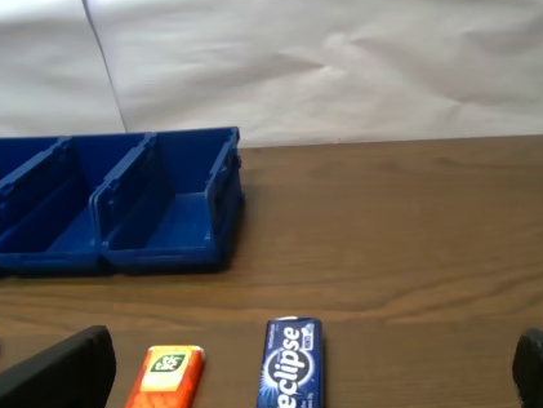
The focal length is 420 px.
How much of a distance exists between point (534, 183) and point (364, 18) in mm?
282

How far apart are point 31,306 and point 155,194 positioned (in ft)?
0.491

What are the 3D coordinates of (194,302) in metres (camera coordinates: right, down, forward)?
(-0.063, 0.082, 0.362)

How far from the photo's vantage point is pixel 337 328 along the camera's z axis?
0.315 meters

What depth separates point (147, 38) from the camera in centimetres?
54.8

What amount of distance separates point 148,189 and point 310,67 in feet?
0.835

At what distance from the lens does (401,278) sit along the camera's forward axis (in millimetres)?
353

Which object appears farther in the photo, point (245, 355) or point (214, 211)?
point (214, 211)

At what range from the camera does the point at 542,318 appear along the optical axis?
0.296 meters

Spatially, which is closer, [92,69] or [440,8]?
[440,8]

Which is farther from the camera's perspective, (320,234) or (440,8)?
(440,8)

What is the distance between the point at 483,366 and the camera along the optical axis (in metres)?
0.270

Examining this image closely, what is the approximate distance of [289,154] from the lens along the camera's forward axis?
1.950 ft

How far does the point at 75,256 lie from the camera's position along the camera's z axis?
383 mm

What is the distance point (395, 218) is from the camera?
43.0 centimetres

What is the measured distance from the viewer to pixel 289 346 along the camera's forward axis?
27.4cm

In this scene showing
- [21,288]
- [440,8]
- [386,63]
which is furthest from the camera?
[386,63]

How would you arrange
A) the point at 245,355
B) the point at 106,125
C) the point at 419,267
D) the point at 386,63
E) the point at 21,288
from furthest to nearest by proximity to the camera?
the point at 106,125
the point at 386,63
the point at 21,288
the point at 419,267
the point at 245,355

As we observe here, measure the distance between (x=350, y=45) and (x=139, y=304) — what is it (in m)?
0.382

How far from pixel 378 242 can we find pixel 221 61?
315 millimetres

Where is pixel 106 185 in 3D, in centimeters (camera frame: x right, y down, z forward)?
(-14.0, -1.6, 37.8)

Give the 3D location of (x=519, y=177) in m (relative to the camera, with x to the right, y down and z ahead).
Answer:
(0.296, -0.031, 0.474)

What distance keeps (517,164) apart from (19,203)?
0.551 metres
